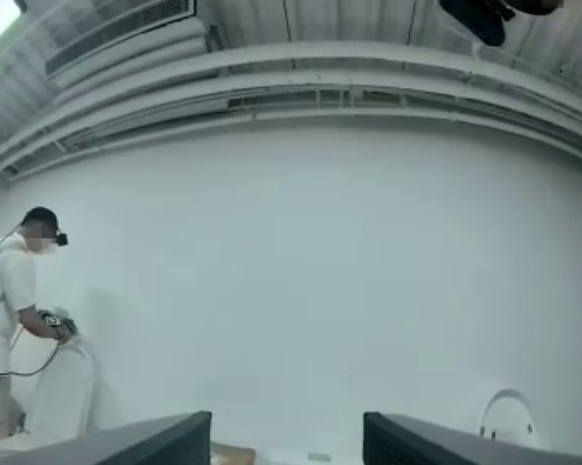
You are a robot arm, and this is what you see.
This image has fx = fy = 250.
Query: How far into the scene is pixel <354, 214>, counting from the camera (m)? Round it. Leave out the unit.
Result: 1.3
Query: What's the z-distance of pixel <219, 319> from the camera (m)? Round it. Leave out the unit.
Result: 1.1
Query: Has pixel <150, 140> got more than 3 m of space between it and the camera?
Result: no
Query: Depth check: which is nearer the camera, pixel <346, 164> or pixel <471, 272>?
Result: pixel <471, 272>
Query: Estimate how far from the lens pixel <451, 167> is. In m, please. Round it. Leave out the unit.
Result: 1.4
